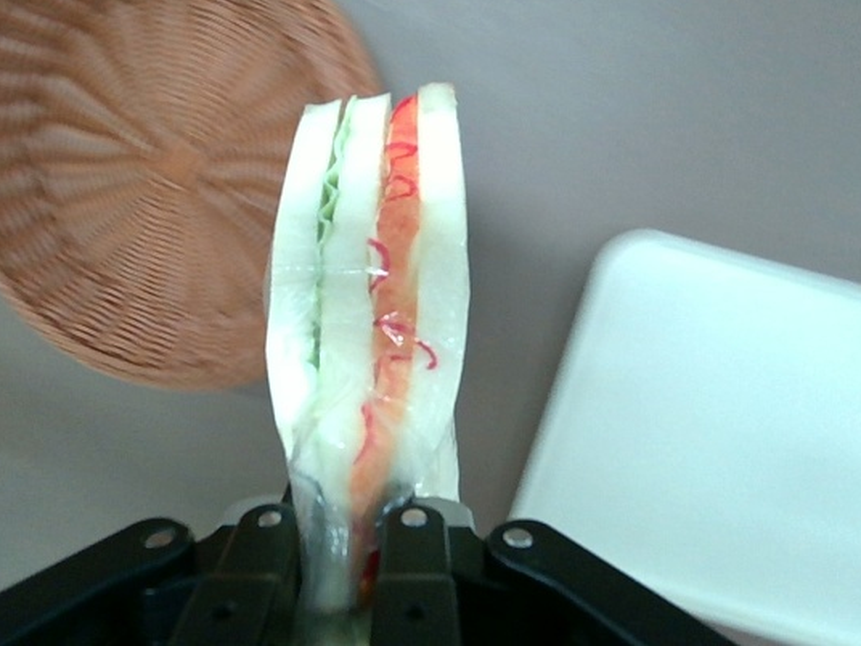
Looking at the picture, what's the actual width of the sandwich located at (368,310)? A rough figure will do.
5 cm.

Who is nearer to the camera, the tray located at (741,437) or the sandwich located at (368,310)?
The sandwich.

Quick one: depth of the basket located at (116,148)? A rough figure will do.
43 cm.

